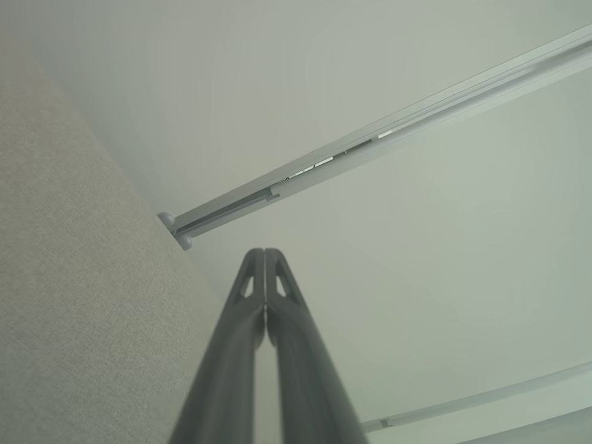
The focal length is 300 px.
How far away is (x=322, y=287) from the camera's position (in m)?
0.803

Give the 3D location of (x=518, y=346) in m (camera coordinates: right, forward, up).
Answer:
(0.635, 0.917, -0.359)

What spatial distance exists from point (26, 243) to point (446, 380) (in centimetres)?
113.7

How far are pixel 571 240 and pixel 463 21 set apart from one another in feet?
1.865

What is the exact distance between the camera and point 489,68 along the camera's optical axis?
0.551m

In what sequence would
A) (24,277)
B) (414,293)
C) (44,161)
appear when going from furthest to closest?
(414,293) > (44,161) > (24,277)

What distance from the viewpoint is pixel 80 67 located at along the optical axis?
0.524 m

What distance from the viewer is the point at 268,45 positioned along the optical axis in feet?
1.738

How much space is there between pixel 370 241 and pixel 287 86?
39.6cm

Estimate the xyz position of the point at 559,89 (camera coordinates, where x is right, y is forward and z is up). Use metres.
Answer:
(0.488, 0.580, 0.247)

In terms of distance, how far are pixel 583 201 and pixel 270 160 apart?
2.247 feet

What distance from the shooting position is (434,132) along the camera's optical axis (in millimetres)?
609

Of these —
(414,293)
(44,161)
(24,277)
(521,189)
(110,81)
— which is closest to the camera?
(24,277)

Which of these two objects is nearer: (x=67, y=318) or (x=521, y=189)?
(x=67, y=318)

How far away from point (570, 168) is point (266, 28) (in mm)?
670

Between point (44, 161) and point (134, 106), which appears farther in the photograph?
point (134, 106)

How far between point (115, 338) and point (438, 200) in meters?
0.656

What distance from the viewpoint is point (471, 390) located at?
1021mm

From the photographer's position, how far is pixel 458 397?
1.036 m

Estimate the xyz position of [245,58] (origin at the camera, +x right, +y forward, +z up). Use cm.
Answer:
(-9.2, 53.8, 29.9)

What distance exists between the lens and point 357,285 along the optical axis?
31.50 inches

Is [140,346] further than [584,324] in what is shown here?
No

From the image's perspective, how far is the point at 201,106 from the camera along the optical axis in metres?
0.576
